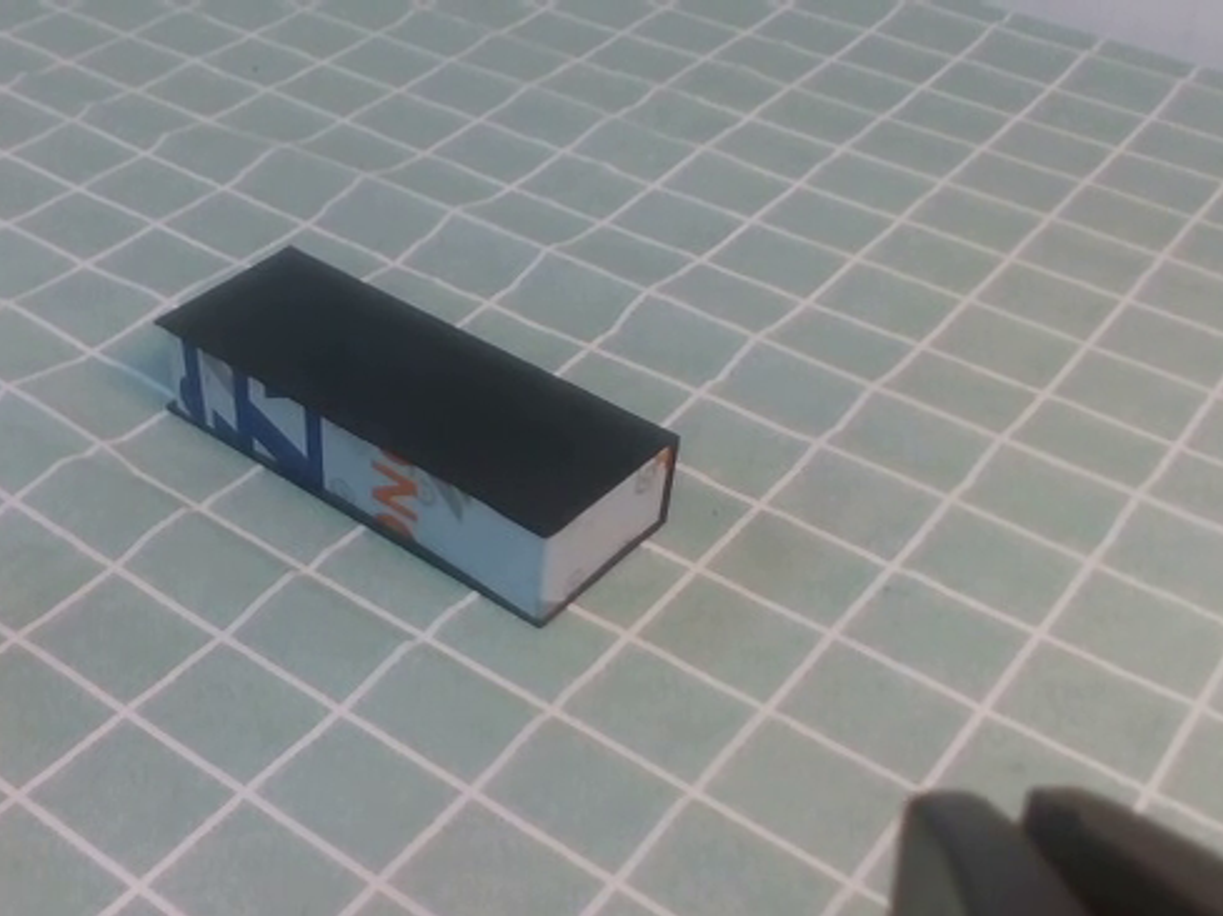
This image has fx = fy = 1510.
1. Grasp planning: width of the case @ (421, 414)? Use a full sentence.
To fit around the case @ (421, 414), the fingers should spread 79 mm.
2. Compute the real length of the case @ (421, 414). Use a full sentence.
The longest side of the case @ (421, 414) is approximately 187 mm.
